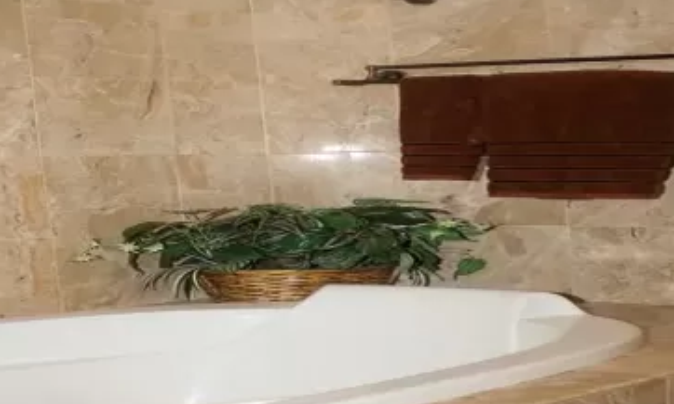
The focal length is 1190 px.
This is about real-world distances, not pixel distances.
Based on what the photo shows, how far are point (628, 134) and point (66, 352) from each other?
1.25 meters

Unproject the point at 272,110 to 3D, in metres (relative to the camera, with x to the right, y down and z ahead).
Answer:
(-0.17, -0.24, 3.08)

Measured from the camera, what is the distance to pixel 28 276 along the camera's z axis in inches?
105

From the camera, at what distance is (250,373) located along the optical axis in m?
2.48

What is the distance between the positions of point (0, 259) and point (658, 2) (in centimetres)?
153

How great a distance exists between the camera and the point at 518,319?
7.21 ft

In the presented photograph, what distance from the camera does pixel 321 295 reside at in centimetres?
247

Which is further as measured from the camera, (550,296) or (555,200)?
(555,200)

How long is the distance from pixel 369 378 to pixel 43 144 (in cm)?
95

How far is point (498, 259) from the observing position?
282 centimetres

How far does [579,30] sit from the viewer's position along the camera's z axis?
2688 mm

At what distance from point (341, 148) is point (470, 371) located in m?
1.39

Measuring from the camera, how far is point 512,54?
2.77m

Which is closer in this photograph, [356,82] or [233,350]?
[233,350]

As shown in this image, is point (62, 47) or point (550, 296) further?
point (62, 47)

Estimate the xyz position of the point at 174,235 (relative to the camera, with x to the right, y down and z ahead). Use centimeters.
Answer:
(-38, 8, 275)

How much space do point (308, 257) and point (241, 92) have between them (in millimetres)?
572

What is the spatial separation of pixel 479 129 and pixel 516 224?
0.26 m

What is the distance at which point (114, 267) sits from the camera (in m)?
2.84

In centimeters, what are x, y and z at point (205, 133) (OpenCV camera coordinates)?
(-34, -18, 304)

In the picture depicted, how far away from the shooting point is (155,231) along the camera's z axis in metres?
2.78
